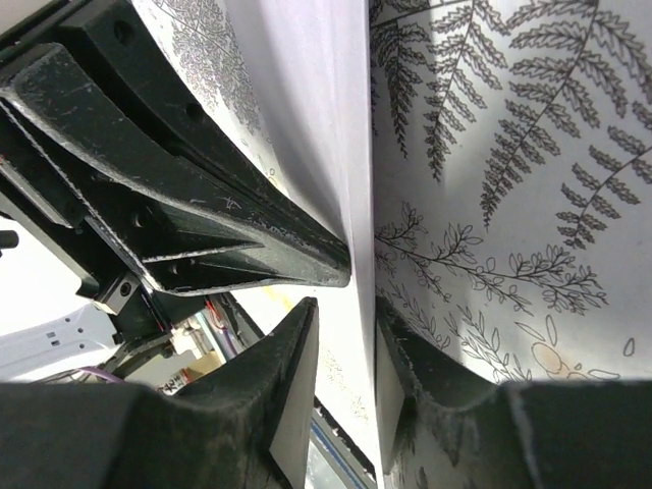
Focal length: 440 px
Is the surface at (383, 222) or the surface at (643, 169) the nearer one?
the surface at (643, 169)
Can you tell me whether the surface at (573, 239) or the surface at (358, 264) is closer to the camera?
the surface at (573, 239)
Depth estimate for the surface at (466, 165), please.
about 4.2 in
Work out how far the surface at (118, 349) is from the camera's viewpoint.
about 20.8 in
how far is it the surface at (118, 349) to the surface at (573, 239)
about 21.4 in
